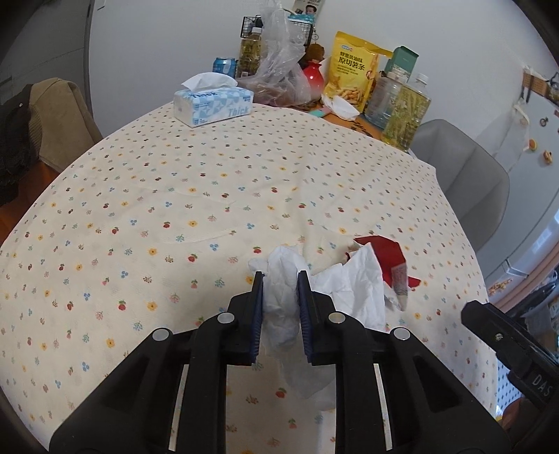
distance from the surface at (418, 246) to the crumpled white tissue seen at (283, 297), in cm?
Roughly 21.7 centimeters.

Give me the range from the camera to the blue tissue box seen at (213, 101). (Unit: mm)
It's 319 millimeters away.

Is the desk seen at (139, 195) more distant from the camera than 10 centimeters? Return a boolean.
true

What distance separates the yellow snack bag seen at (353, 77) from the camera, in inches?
21.7 inches.

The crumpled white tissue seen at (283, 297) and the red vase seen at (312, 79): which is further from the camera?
Looks like the red vase.

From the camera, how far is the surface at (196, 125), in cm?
33.0 centimeters.

